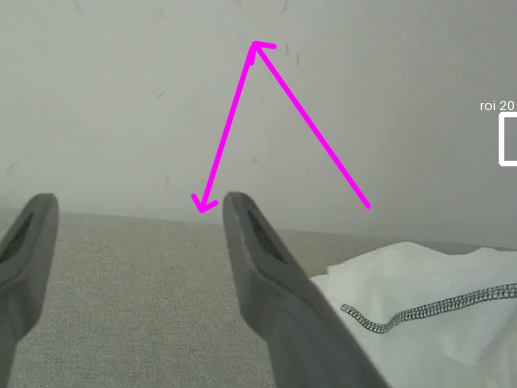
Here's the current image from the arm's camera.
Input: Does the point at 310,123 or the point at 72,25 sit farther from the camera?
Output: The point at 310,123 is more distant.
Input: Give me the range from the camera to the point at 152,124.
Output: 57.8 cm from the camera.
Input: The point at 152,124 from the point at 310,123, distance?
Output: Just about 23.0 cm.
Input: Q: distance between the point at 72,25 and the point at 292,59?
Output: It's about 29.5 cm.
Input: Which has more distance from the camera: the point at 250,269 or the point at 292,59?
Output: The point at 292,59 is farther.
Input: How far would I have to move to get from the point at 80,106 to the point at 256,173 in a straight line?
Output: About 27.7 cm.
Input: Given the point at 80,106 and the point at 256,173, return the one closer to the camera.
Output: Closer: the point at 80,106
